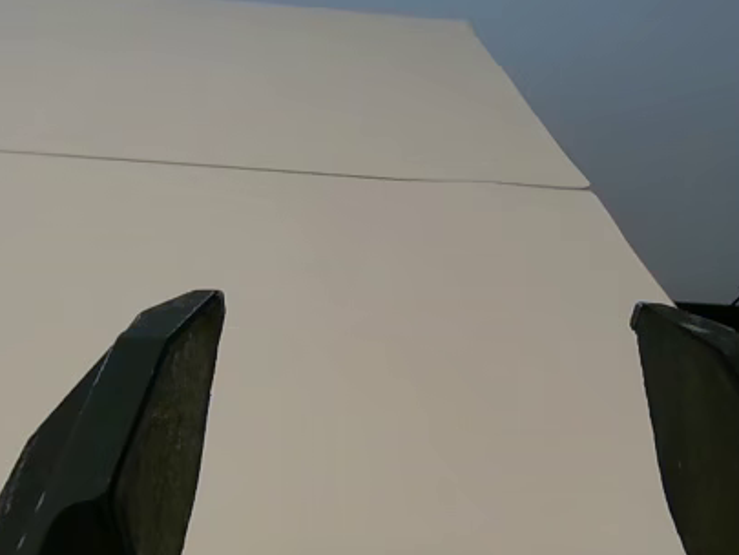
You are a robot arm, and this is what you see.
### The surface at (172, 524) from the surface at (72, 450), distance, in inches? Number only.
0.8

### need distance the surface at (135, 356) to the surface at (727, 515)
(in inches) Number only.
3.1

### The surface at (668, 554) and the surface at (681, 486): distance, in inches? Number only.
6.9

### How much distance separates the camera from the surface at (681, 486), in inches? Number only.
4.1

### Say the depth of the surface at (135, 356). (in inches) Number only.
3.7

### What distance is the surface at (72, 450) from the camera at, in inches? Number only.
3.1

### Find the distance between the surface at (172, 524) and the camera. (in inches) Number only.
3.7

